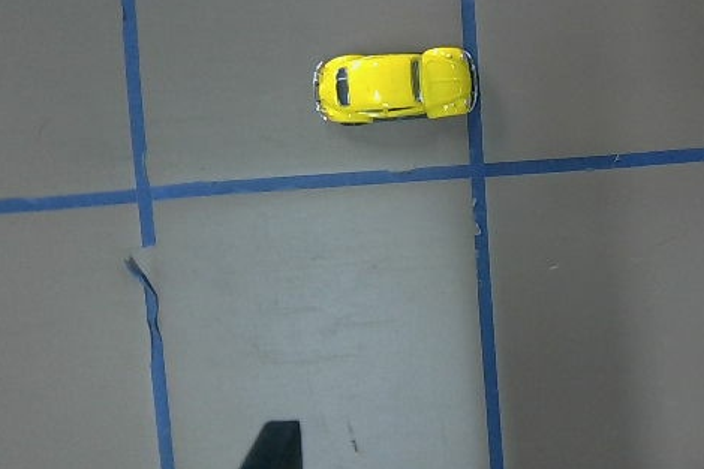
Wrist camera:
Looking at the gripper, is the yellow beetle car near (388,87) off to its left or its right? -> Left
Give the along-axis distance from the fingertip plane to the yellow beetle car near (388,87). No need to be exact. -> 31 centimetres
